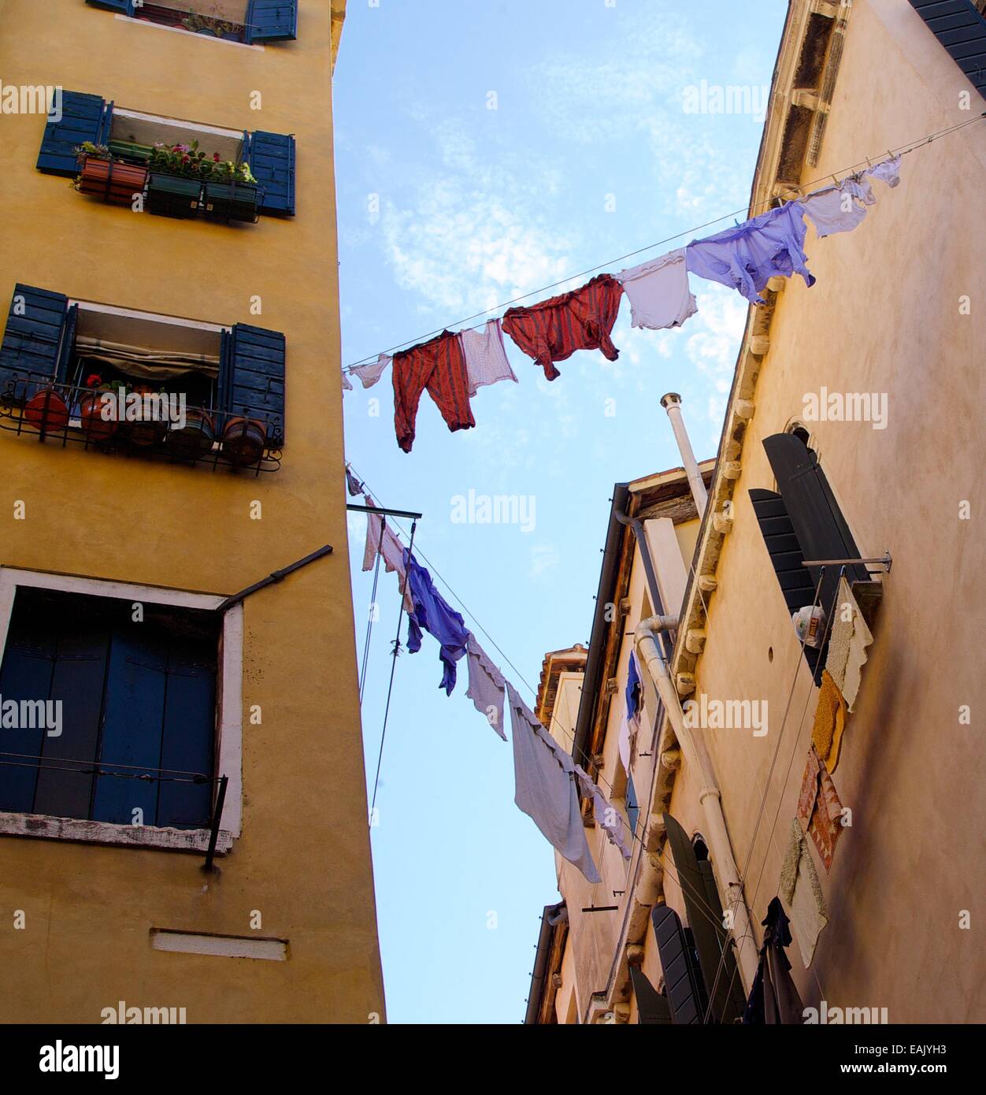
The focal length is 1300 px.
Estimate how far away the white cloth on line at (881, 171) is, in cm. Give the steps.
Opposite edges: (865, 172), (900, 172)
Real size ~ 27.4 cm
Apparent size = 900 - 865 = 35 px
Depth = focal length * real size / apparent size = 1300 * 27.4 / 35 = 1017.7 cm
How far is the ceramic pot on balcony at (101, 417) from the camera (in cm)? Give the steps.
Opposite edges: (98, 390), (98, 443)
Real size ~ 38.8 cm
Apparent size = 443 - 390 = 53 px
Depth = focal length * real size / apparent size = 1300 * 38.8 / 53 = 951.7 cm
